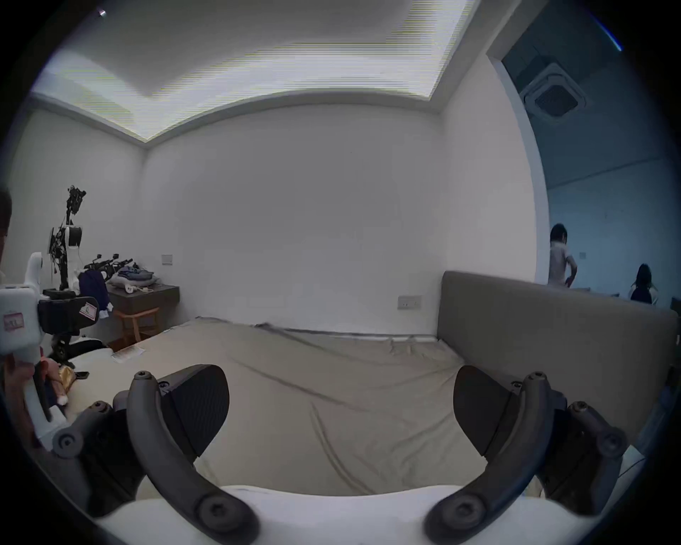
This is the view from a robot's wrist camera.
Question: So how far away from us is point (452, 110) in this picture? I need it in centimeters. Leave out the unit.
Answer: 103.8

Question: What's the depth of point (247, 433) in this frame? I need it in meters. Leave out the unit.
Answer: 0.460

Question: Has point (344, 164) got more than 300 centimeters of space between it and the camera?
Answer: No.

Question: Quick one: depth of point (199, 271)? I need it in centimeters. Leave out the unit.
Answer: 146.0

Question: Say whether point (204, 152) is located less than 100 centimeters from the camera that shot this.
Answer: No.

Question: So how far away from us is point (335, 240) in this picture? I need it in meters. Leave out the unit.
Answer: 1.396

